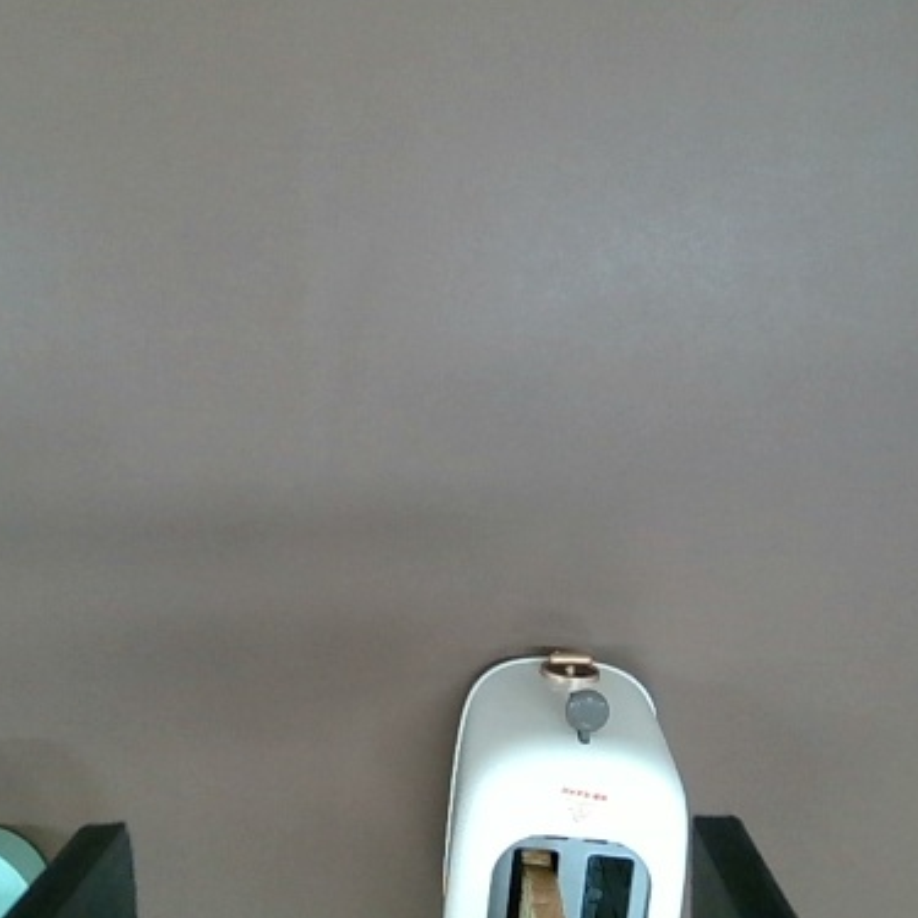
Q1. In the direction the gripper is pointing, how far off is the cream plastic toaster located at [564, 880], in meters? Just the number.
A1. 0.346

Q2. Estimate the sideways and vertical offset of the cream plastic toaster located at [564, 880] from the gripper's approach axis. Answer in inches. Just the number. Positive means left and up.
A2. -2.5, -7.9

